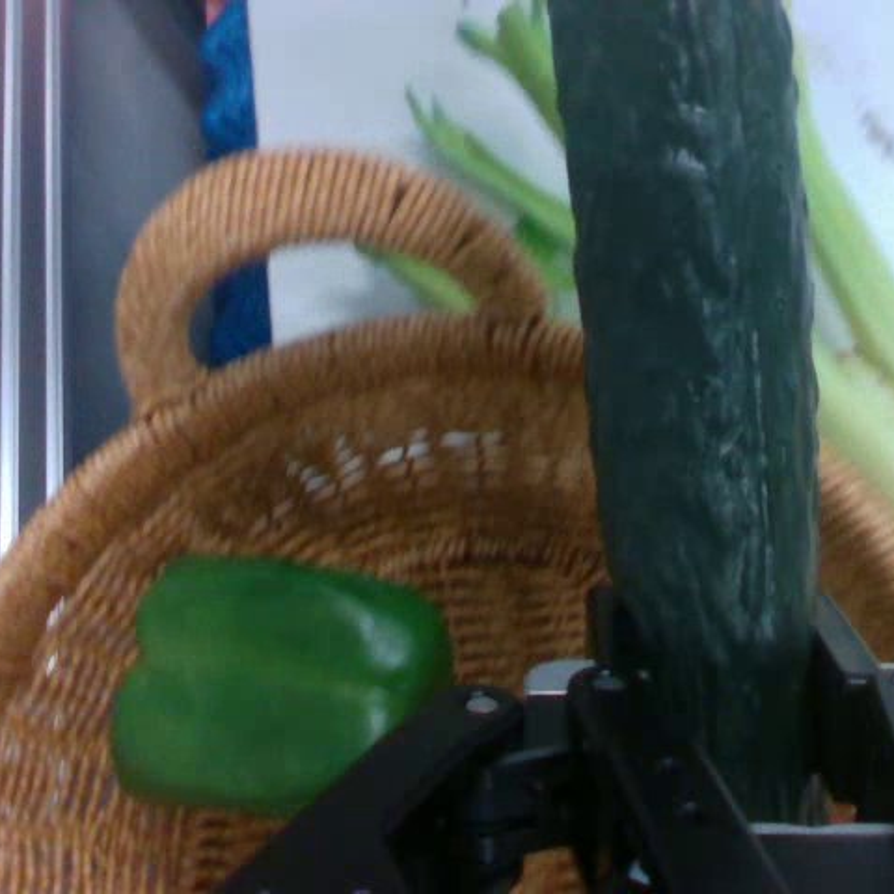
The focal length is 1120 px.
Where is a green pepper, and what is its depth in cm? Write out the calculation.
Position in the image: (272, 680)
Edges: (268, 815), (297, 565)
Size in the image = sqrt((297 - 268)**2 + (815 - 565)**2) = 252 px
Physical size ~ 6.0 cm
Depth = focal length * physical size / size in the image = 1120 * 6.0 / 252 = 26.7 cm
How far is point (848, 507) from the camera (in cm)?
24.7
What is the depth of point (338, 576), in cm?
28.5
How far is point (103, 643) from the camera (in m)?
0.316
